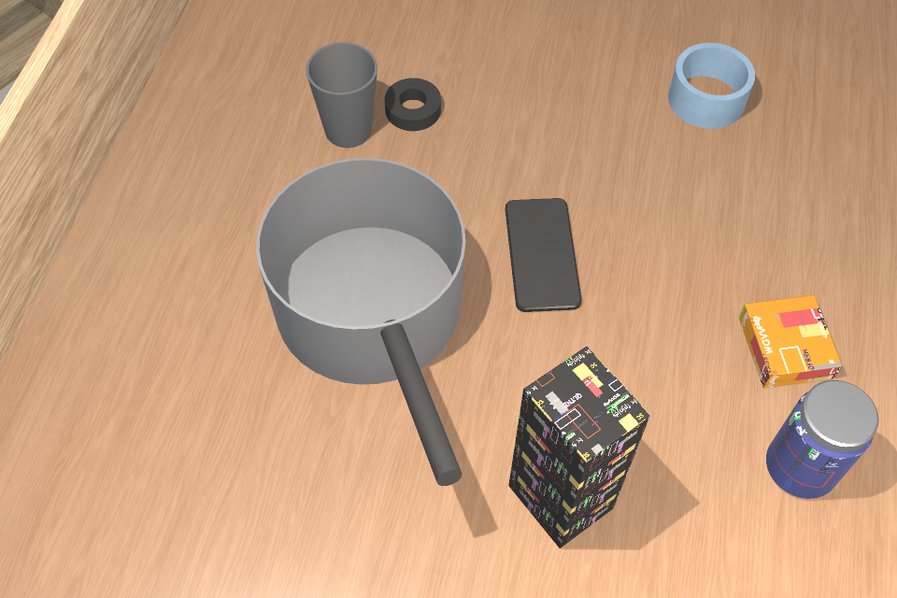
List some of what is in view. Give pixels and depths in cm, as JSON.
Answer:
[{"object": "pot", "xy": [368, 275], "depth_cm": 111.5}]

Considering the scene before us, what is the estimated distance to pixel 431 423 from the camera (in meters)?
0.879

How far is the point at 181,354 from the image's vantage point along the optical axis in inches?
42.00

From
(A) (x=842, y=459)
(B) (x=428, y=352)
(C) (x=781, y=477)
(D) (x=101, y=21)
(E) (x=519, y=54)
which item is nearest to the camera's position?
(A) (x=842, y=459)

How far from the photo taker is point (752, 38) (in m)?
1.312

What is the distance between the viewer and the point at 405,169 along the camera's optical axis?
3.459 feet

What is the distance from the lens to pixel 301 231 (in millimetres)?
1102

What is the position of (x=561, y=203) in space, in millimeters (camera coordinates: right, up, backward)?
(125, 106, -1163)

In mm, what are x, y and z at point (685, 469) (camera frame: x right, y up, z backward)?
(227, -163, -1006)

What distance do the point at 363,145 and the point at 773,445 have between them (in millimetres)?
561

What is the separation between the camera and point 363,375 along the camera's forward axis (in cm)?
103.3

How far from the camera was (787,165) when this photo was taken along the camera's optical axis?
1204 millimetres

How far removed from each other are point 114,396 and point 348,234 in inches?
11.63

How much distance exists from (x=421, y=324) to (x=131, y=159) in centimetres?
44.1

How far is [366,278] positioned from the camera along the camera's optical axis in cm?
111.3

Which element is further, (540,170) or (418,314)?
(540,170)

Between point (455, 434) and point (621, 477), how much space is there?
18.4cm

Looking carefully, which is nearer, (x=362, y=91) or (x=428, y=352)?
(x=428, y=352)
